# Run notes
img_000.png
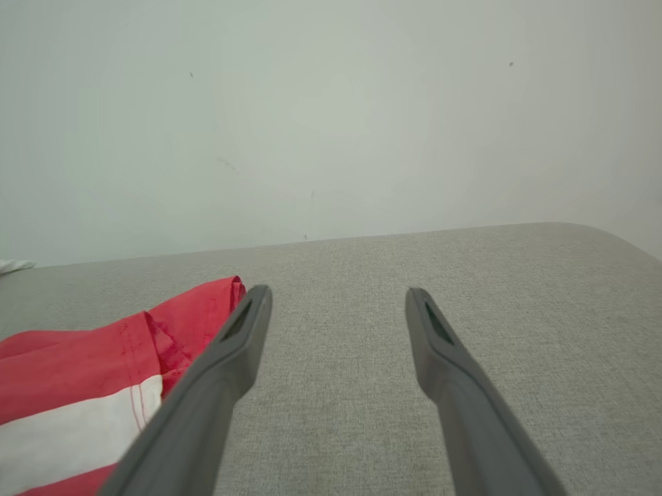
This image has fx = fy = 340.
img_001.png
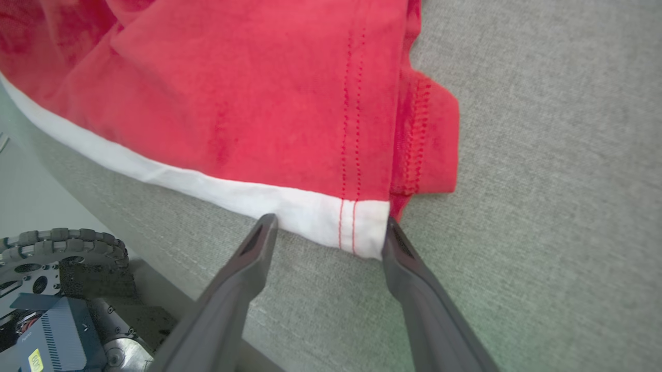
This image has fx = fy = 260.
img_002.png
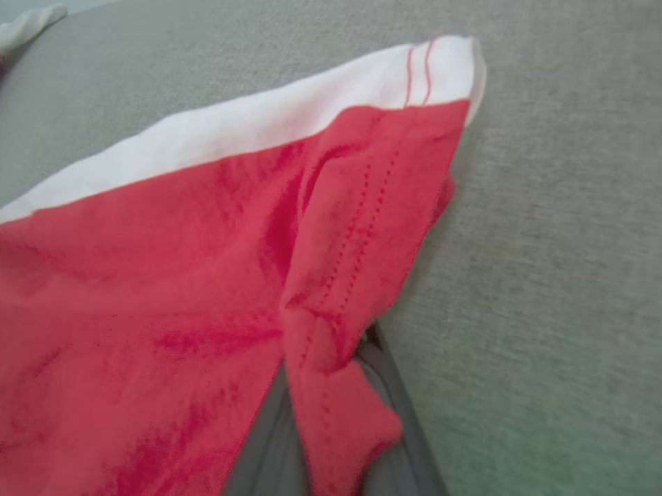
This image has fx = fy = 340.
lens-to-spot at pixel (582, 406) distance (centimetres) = 8.6
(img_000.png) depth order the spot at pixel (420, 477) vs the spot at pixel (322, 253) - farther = spot at pixel (322, 253)
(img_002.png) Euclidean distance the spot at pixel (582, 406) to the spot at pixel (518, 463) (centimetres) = 2.3
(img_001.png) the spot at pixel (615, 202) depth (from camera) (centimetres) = 8.1
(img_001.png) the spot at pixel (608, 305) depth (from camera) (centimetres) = 7.6
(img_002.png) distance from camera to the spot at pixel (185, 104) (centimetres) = 18.3
